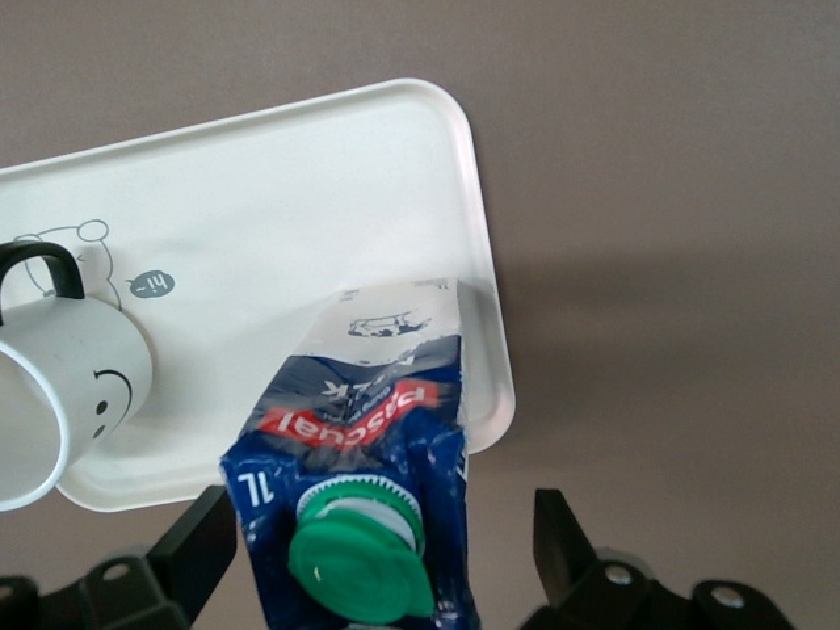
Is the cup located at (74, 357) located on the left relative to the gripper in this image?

yes

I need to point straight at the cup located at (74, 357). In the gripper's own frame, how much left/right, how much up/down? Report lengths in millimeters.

Go 163 millimeters to the left and 29 millimeters up.

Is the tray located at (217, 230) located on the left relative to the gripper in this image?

yes

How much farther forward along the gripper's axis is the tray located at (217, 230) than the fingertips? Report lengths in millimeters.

Roughly 144 millimeters ahead of the tips.

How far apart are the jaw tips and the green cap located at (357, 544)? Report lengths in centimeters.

I'd put it at 5.5 centimeters.

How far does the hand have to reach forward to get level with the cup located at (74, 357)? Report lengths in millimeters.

Estimated 94 millimeters.

